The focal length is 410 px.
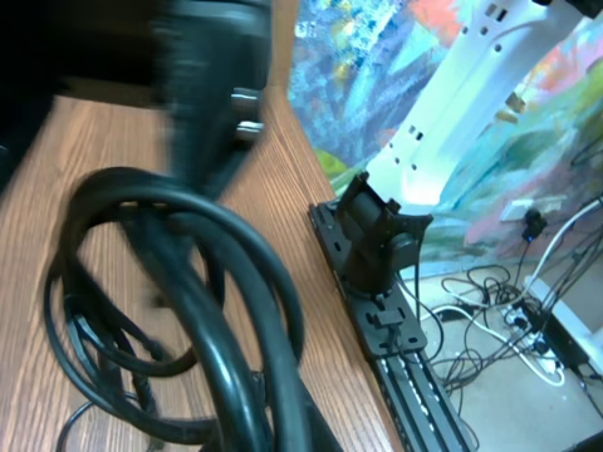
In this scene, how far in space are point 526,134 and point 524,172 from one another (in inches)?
6.85

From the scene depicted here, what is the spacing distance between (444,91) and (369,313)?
24.5cm

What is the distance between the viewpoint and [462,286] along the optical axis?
1.601 metres

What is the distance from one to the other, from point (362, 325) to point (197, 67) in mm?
396

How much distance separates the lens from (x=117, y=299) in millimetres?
453

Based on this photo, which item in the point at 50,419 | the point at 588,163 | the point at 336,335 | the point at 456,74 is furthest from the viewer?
the point at 588,163

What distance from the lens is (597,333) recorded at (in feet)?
4.862

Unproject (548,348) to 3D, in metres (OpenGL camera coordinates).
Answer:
(0.852, -0.425, -1.468)

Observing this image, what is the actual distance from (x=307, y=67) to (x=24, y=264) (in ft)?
2.344

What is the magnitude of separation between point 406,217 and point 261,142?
35.7cm

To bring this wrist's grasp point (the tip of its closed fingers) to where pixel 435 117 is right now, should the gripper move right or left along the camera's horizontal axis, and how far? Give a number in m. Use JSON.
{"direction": "right", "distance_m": 0.121}

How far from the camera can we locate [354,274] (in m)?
0.474

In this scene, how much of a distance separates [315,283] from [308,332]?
0.068 metres

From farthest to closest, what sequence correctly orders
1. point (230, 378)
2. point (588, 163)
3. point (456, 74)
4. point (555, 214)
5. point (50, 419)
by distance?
point (555, 214) > point (588, 163) > point (50, 419) > point (456, 74) > point (230, 378)

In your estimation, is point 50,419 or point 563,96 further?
point 563,96

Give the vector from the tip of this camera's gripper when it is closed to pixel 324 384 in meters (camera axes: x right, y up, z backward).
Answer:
(0.031, -0.131, -0.332)

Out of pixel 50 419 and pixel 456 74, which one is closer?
pixel 456 74

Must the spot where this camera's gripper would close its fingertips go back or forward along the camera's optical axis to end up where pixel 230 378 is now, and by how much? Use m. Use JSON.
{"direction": "back", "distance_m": 0.023}

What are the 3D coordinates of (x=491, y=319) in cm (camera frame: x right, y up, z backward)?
(68.0, -33.7, -151.3)

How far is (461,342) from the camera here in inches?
56.43

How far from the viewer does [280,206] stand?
58.6cm

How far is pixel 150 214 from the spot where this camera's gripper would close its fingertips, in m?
0.047

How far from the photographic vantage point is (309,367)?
43.6 cm

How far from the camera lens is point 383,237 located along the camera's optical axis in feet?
1.326

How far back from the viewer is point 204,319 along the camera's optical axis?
0.083m

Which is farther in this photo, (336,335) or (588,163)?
(588,163)

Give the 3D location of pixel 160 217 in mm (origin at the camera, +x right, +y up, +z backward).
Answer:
(-35, 2, -98)
